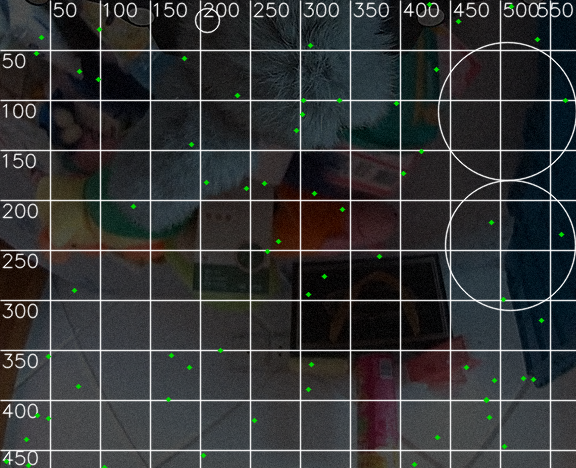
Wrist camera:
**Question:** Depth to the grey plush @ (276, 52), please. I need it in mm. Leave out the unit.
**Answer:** 69

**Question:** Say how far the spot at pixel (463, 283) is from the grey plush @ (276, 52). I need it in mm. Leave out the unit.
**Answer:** 774

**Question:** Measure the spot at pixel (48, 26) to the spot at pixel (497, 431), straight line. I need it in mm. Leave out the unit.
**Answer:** 881

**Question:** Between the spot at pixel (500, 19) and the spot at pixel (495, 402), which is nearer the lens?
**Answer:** spot at pixel (500, 19)

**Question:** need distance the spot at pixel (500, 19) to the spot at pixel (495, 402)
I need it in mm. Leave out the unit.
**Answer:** 648

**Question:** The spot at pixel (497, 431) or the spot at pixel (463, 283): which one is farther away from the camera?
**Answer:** spot at pixel (463, 283)

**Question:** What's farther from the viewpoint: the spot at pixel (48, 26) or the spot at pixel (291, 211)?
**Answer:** spot at pixel (291, 211)

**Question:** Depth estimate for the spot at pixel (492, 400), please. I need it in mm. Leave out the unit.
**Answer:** 568

